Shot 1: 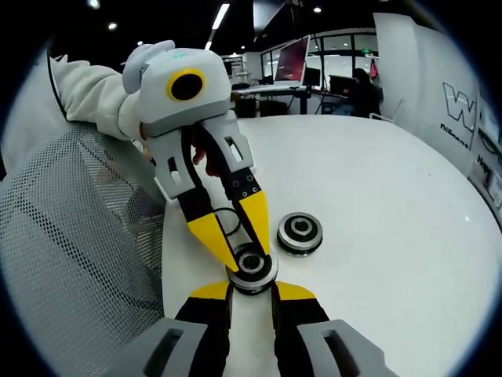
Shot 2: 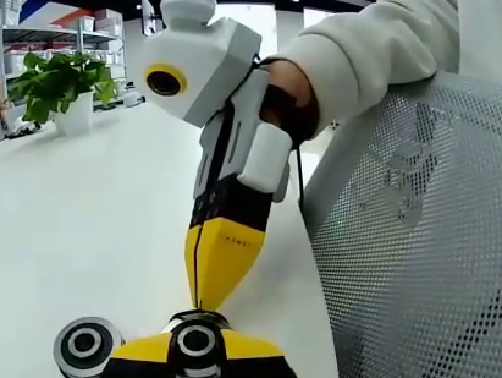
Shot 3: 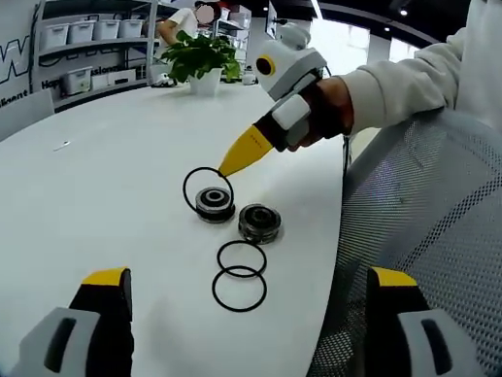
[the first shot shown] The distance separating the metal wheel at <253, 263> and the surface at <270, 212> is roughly 77 millimeters.
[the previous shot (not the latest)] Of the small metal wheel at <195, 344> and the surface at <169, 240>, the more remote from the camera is the surface at <169, 240>.
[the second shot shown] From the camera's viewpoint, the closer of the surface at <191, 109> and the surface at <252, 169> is the surface at <252, 169>.
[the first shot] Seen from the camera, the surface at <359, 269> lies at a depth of 123 millimeters.
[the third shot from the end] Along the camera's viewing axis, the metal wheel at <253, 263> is 123 millimeters out.
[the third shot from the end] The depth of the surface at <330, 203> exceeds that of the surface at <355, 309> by 97 millimeters.
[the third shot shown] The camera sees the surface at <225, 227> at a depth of 212 millimeters.
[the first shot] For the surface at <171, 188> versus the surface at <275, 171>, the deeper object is the surface at <275, 171>.
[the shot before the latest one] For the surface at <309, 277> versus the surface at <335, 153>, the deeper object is the surface at <335, 153>.
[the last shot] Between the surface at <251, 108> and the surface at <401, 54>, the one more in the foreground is the surface at <251, 108>.
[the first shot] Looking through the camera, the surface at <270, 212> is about 188 millimeters away.
